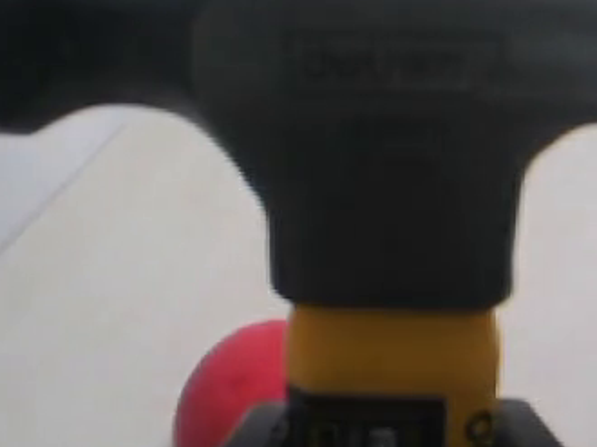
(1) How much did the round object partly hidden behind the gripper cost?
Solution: I can't tell its price from the photo.
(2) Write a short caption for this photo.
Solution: A blurry close-up of a black and orange-yellow gripper in front of a round red object on a pale surface.
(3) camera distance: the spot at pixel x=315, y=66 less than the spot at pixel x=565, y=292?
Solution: yes
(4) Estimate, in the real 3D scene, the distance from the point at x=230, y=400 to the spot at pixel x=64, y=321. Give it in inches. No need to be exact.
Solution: 7
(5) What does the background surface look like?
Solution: plain, pale and off-white
